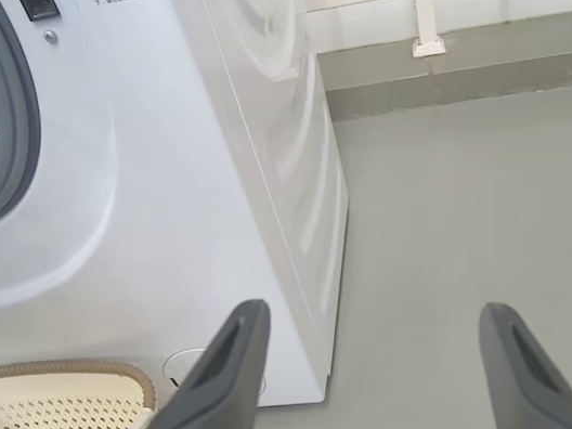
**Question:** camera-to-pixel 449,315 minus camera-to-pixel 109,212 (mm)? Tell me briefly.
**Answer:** My estimate is 172 millimetres.

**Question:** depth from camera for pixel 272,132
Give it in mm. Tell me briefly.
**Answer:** About 492 millimetres.

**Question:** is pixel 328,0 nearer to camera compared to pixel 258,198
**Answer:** no

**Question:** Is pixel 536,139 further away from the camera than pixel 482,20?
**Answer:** no

